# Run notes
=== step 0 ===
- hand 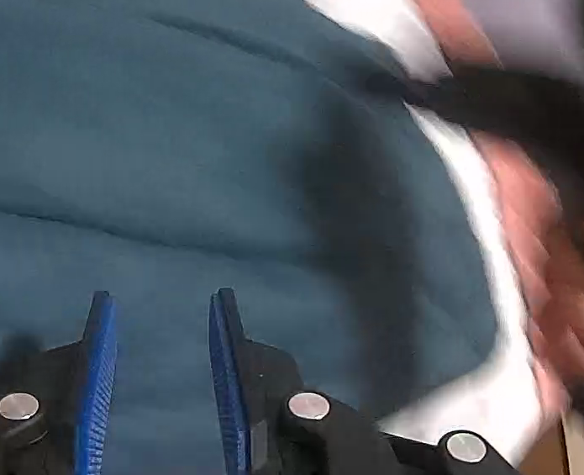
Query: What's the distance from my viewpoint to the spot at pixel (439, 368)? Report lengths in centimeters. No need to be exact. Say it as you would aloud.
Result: Thirty-eight centimetres
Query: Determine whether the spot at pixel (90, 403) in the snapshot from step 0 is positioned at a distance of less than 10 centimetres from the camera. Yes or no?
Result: Yes
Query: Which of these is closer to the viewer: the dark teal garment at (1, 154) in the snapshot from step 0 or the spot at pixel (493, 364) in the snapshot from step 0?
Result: The dark teal garment at (1, 154) in the snapshot from step 0
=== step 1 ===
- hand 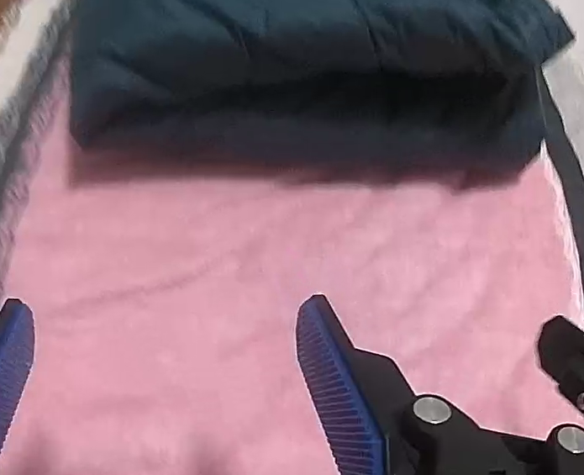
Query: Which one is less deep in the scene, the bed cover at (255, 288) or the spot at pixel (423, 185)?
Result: The bed cover at (255, 288)
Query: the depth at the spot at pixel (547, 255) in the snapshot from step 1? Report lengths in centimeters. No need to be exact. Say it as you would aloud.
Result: Thirty-one centimetres
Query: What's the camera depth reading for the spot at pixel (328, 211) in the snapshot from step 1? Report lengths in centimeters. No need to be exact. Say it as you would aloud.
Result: Thirty centimetres
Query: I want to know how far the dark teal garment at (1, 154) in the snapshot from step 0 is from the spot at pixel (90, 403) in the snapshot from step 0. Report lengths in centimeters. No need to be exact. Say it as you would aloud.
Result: Eighteen centimetres
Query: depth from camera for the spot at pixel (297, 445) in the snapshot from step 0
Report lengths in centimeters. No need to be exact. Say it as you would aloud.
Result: Seven centimetres
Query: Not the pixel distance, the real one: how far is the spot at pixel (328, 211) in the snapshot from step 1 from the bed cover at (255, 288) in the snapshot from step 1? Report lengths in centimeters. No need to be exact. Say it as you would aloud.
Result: Six centimetres
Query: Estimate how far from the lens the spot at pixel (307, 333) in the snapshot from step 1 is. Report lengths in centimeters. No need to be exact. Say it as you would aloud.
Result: Twelve centimetres
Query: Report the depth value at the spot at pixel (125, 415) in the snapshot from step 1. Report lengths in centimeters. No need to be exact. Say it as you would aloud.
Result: Twenty-two centimetres
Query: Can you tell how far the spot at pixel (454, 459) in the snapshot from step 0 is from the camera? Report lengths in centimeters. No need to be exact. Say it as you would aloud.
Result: Seven centimetres
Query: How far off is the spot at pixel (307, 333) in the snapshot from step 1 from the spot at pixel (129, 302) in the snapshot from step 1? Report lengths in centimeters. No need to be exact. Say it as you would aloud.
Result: Fifteen centimetres
